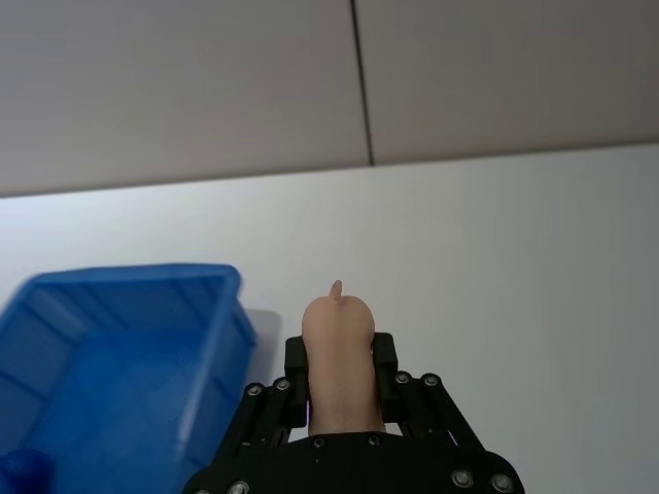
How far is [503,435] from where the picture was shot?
0.246 m

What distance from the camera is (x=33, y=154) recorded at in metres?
0.482

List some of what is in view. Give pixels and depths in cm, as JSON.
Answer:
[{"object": "smooth peach doll", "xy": [337, 355], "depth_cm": 15.5}]

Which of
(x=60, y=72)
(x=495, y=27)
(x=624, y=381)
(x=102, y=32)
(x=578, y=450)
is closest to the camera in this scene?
(x=578, y=450)

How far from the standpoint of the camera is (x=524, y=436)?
243mm

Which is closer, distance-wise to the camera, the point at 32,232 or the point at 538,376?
the point at 538,376

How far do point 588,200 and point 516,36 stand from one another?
15.6cm

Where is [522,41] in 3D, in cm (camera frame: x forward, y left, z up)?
(34.5, -16.8, 17.7)

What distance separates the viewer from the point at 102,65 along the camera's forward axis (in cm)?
39.5

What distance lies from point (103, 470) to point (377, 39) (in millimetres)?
398

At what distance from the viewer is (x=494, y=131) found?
1.337 ft

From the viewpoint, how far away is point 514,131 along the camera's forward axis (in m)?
0.405

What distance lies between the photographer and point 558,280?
312mm

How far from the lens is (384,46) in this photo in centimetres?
36.0

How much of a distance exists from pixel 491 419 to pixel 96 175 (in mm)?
500

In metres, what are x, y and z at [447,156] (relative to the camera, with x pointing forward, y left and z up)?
(0.436, -0.130, 0.098)

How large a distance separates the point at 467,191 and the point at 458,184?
1.4 centimetres
